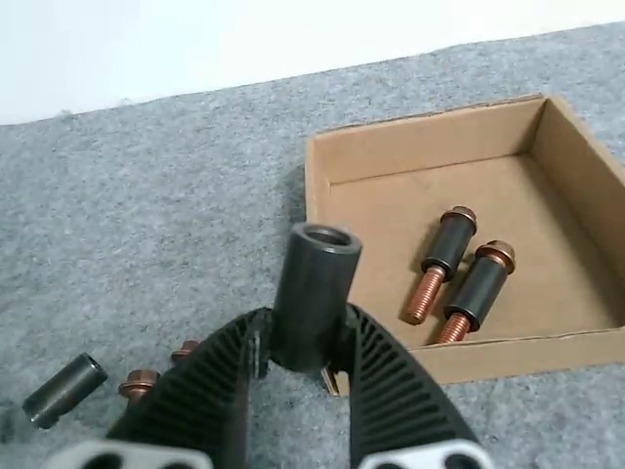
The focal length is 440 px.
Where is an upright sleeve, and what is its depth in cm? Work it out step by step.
Pixel: (314, 294)
Edges: (277, 291), (346, 306)
Span in the image = √((346 - 277)² + (306 - 291)²) = 71 px
Physical span ≈ 1.9 cm
Distance = focal length × physical span / span in the image = 440 × 1.9 / 71 = 11.8 cm
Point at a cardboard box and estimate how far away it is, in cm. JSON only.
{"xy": [430, 137], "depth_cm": 28.6}
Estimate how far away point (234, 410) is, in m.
0.085
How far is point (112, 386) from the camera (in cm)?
22.6
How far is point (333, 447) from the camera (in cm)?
18.8
